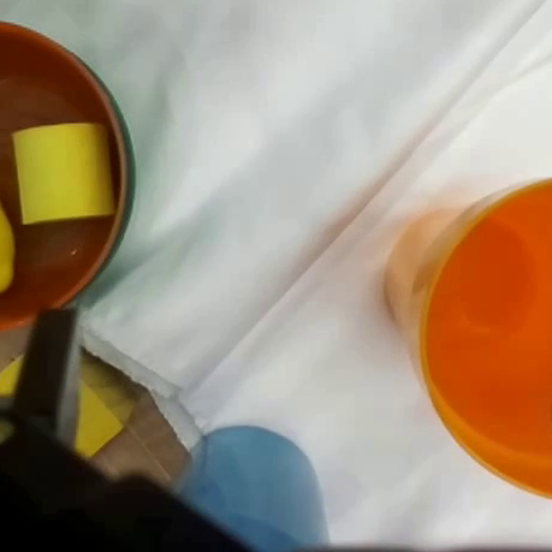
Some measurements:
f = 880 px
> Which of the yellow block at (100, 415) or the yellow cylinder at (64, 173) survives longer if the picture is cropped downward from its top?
the yellow block
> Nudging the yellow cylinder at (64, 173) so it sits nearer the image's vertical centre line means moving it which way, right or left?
right
